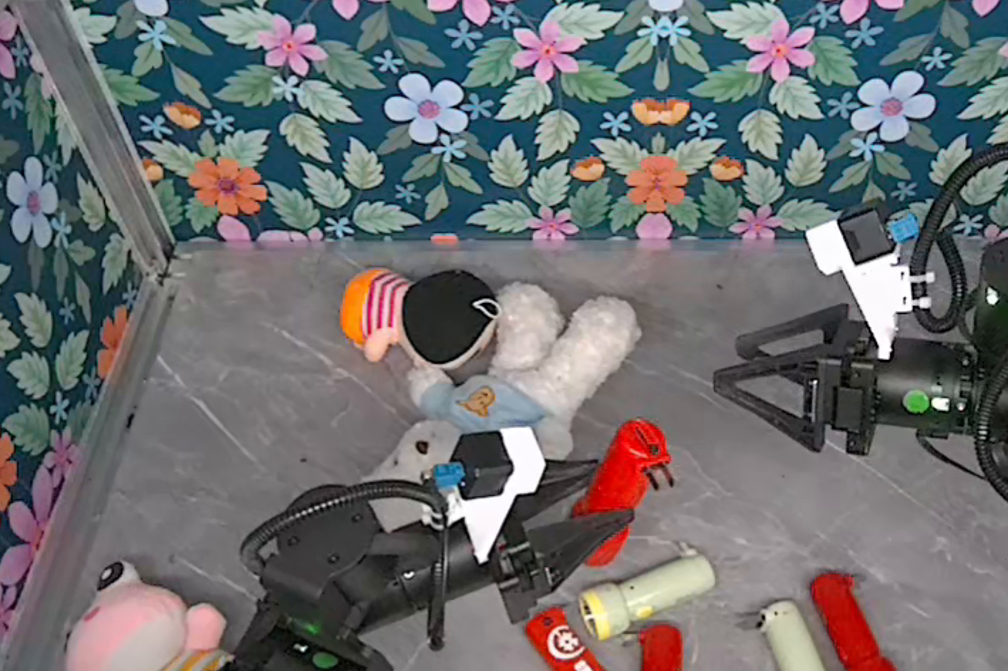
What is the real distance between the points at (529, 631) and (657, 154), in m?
0.544
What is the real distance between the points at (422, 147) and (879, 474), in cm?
59.9
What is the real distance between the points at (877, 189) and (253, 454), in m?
0.746
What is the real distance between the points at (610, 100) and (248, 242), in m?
0.484
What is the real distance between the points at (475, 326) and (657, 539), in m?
0.283
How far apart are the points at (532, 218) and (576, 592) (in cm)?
47.9
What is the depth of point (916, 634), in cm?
92.6
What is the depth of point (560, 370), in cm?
99.7
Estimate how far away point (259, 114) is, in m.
1.107
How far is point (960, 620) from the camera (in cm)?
93.8
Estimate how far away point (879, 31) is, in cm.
105.2
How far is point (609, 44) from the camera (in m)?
1.059
